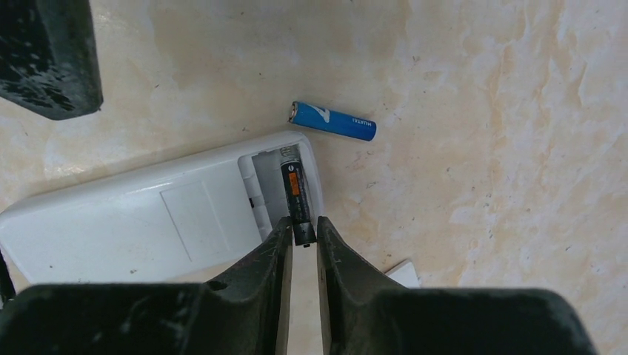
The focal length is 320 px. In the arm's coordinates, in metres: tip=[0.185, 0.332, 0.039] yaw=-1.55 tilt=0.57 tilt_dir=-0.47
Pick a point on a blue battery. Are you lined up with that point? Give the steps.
Blue battery: pixel (310, 116)
Spot straight below the gripper: (305, 223)
Gap right in the picture ≈ 0.006 m
Gap up in the picture ≈ 0.047 m
Picture right, in the arm's axes = (cos(yaw), sin(yaw)) = (cos(-1.55), sin(-1.55)) = (0.021, -1.000)
Picture up, in the arm's axes = (-sin(yaw), cos(yaw)) = (1.000, 0.021)
Move = gap right × picture right + gap up × picture up = 0.006 × (0.021, -1.000) + 0.047 × (1.000, 0.021) = (0.047, -0.005) m
Goal = tip + move = (0.185, 0.332) + (0.047, -0.005) = (0.232, 0.327) m
Length of the move = √(0.047² + (-0.005)²) = 0.047 m
Lined up (within 0.02 m)? 0.047 ≥ 0.02, so no
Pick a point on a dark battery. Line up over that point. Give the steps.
Dark battery: pixel (291, 166)
Spot straight below the gripper: (305, 223)
Gap right in the picture ≈ -0.004 m
Gap up in the picture ≈ 0.026 m
Picture right, in the arm's axes = (cos(yaw), sin(yaw)) = (cos(-1.55), sin(-1.55)) = (0.021, -1.000)
Picture up, in the arm's axes = (-sin(yaw), cos(yaw)) = (1.000, 0.021)
Move = gap right × picture right + gap up × picture up = -0.004 × (0.021, -1.000) + 0.026 × (1.000, 0.021) = (0.026, 0.005) m
Goal = tip + move = (0.185, 0.332) + (0.026, 0.005) = (0.211, 0.337) m
Length of the move = √(0.026² + 0.005²) = 0.026 m
Already lined up (within 0.02 m)? 0.026 ≥ 0.02, so no
